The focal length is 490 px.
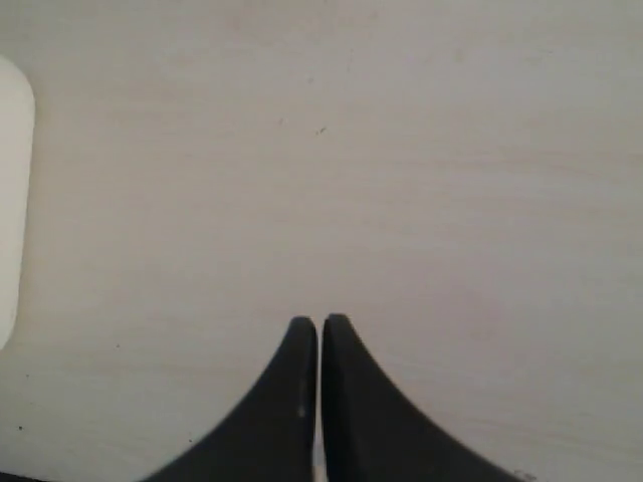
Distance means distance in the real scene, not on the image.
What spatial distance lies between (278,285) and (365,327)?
0.060m

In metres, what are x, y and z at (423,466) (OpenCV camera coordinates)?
(0.013, 0.031, 0.062)

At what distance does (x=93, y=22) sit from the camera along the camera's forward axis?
354 mm

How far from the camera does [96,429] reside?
1.051 feet

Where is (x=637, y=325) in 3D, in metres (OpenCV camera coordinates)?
(0.183, 0.062, 0.288)

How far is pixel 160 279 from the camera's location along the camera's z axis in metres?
0.326

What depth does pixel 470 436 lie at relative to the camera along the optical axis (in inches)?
11.52

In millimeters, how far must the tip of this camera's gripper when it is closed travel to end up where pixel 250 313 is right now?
203

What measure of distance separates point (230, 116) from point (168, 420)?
0.655 feet

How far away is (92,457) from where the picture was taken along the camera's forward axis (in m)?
0.319

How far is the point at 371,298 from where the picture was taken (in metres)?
0.308

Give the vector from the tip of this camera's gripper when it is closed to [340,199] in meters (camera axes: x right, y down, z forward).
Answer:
(0.011, -0.046, 0.197)

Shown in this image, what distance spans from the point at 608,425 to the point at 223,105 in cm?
30.4

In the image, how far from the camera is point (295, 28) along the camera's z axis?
335 mm

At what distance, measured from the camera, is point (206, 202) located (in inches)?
12.91

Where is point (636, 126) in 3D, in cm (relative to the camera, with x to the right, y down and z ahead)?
(19.0, -5.5, 30.1)

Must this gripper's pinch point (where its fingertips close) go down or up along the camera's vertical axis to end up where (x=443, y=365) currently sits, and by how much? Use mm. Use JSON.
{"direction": "down", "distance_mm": 54}

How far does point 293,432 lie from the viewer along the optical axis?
72 millimetres

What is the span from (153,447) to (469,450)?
0.299 metres

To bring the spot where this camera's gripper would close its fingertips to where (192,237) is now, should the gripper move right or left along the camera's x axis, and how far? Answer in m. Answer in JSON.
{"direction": "left", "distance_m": 0.086}

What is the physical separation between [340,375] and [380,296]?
8.69 inches
